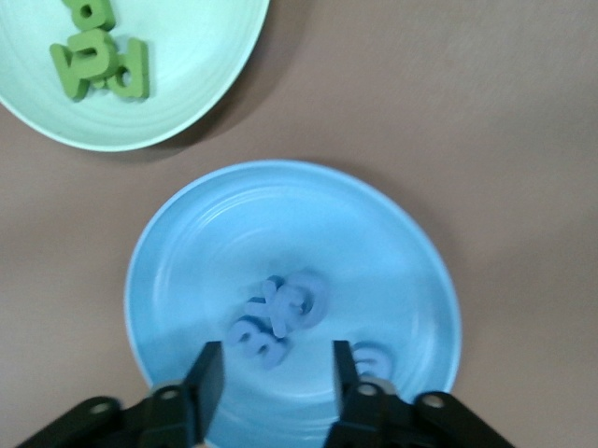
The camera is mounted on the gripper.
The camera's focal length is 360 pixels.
Query: Using depth, how far is the spot at pixel (54, 86) from the spot at pixel (26, 51)?
Result: 27mm
Query: Range to the spot at pixel (310, 228)?
Result: 213mm
Query: Need depth of the spot at pixel (54, 86) from the camera.
Result: 231mm
